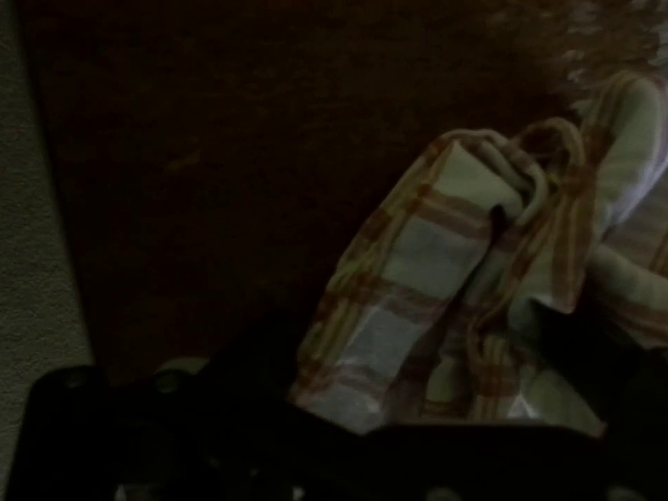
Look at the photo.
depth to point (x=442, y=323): 161 mm
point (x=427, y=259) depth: 144 mm
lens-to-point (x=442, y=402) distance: 165 mm
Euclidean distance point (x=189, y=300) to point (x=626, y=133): 127 mm
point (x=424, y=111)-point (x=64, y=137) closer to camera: Point (x=64, y=137)
